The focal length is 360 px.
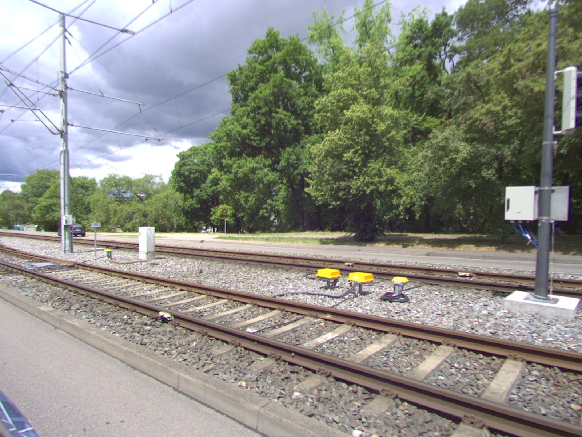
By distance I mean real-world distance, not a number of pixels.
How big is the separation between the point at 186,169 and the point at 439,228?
4205 cm

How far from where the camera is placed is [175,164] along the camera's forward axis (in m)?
64.3

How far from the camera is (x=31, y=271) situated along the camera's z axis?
36.6 feet

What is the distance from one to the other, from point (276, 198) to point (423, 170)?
15175 mm

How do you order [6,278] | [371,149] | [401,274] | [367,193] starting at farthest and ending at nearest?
1. [371,149]
2. [367,193]
3. [6,278]
4. [401,274]

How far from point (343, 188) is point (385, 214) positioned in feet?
37.2

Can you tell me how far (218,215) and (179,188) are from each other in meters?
8.86

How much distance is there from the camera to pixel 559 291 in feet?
20.3

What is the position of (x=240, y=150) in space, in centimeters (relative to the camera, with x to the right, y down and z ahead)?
(-433, -564, 3089)

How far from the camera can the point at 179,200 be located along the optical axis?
208 feet

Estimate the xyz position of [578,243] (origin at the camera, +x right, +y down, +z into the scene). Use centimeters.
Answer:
(1138, 96, 1457)

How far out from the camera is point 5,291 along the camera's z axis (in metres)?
7.26

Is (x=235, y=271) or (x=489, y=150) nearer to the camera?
(x=235, y=271)

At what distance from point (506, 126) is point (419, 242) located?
21.1ft

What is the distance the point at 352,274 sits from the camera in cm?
898

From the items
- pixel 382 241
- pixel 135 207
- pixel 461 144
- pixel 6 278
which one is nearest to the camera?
pixel 6 278

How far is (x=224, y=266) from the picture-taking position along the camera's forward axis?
11.1 m

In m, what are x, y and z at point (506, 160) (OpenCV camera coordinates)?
(7.76, -2.02, 13.24)

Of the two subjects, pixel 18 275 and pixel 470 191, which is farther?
pixel 470 191

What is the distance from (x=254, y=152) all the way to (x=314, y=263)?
2593 cm

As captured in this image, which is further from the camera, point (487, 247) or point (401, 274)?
point (487, 247)

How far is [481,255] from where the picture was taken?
1329cm

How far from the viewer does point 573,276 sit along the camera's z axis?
25.8 feet
